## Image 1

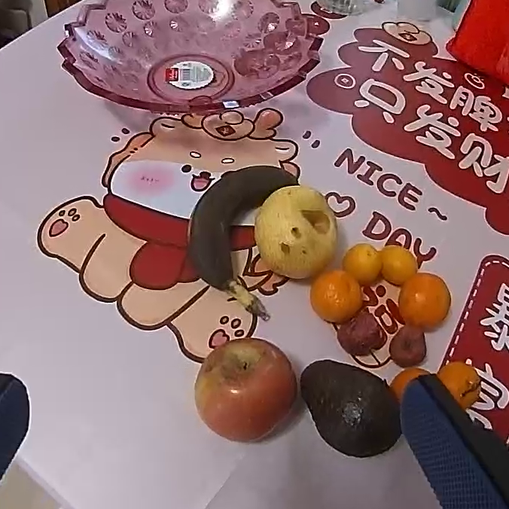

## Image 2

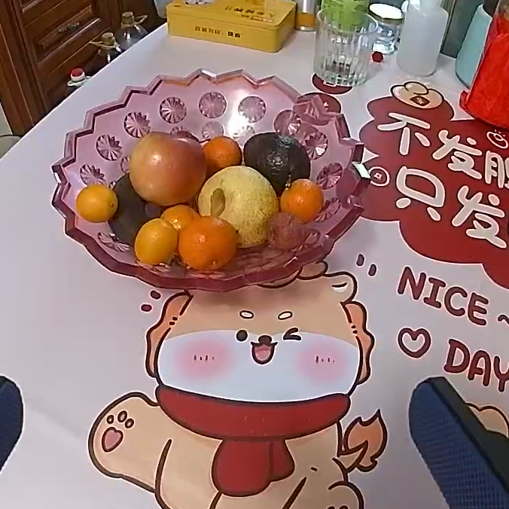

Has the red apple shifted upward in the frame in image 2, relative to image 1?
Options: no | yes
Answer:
yes
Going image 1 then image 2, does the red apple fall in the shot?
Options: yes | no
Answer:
no
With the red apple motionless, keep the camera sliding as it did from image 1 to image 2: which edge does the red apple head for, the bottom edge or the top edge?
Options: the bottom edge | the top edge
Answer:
the top edge
